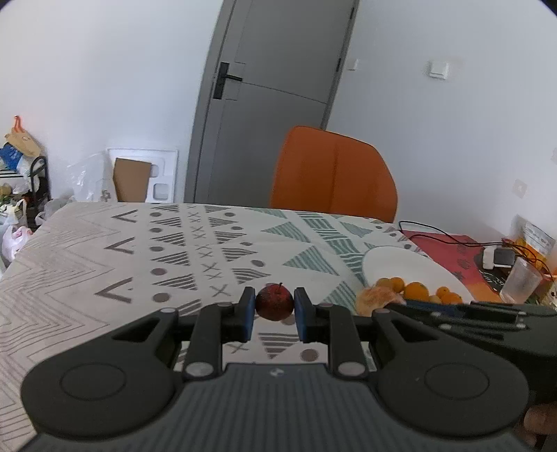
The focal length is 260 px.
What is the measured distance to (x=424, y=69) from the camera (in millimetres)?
894

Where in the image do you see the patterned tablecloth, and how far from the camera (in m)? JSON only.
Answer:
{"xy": [104, 264], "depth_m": 0.254}

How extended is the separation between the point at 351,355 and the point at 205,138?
1.59 meters

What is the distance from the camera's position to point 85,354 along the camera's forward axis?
0.177 ft

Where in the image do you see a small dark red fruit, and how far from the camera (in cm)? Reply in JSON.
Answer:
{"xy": [274, 302], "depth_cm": 12.9}

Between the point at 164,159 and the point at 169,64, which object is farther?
the point at 164,159

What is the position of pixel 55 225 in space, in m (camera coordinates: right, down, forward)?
(-0.332, -0.013, 0.284)

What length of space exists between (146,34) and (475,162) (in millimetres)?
1738

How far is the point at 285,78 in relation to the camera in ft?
4.67

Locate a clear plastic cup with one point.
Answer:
[521, 285]

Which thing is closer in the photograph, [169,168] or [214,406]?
[214,406]

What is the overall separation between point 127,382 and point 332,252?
37.2 cm

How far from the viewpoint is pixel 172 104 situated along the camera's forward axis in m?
1.29

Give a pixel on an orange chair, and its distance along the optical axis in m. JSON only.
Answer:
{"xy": [334, 173], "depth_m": 0.807}

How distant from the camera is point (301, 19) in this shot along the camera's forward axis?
4.030 ft

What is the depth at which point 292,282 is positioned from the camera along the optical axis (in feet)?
1.02

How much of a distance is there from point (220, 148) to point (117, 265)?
1395 millimetres

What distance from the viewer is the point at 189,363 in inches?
2.42

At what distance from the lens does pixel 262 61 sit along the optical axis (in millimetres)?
1320

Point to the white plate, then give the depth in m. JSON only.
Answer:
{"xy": [410, 262], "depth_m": 0.381}

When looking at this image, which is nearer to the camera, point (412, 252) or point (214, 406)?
point (214, 406)

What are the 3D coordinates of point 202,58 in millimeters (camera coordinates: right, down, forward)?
(-429, -1009, 1210)
